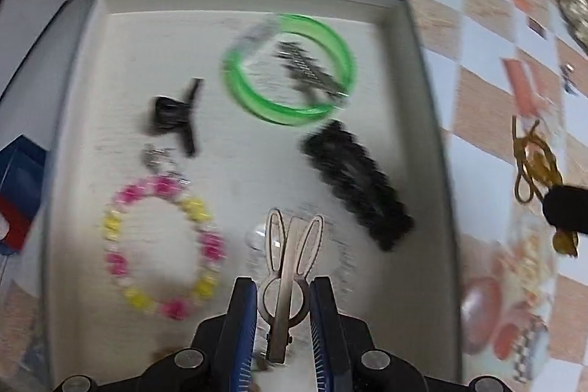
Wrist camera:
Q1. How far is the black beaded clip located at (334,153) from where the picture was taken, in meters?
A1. Approximately 0.210m

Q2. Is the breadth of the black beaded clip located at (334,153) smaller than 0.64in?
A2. No

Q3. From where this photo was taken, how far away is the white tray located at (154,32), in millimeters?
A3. Approximately 221mm

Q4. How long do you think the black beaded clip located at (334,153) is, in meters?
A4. Approximately 0.079m

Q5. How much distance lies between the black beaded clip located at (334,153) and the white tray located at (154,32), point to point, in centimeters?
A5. Approximately 14.4cm

